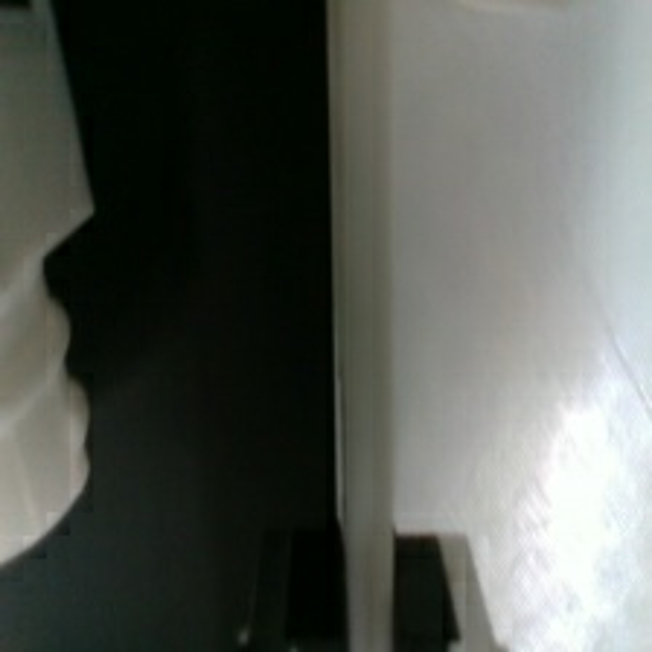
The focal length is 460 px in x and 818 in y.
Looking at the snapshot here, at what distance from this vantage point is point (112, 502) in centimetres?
10.7

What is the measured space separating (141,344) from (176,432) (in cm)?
1.4

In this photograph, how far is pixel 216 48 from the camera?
0.297ft

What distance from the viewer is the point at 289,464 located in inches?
4.24

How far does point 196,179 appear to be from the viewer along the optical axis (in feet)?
0.31

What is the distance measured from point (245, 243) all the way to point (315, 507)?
0.04 metres

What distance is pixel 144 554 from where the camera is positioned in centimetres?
11.0

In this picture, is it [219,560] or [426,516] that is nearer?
[426,516]

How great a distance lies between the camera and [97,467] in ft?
0.34

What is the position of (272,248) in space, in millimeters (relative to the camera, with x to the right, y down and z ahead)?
(-13, -9, 98)

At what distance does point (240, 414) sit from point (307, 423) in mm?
15

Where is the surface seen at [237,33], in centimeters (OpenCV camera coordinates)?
(-1.8, -3.2, 9.0)

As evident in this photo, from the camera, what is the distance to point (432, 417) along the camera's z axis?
0.09 m

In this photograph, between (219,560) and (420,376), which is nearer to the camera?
(420,376)

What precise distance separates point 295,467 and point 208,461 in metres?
0.02

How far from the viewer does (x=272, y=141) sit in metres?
0.09

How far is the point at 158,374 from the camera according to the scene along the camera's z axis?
10.2 cm

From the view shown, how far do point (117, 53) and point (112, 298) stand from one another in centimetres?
2.8

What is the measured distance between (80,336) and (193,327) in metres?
0.02

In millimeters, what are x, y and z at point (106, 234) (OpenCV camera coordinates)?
(-47, -10, 96)

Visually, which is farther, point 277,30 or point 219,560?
point 219,560
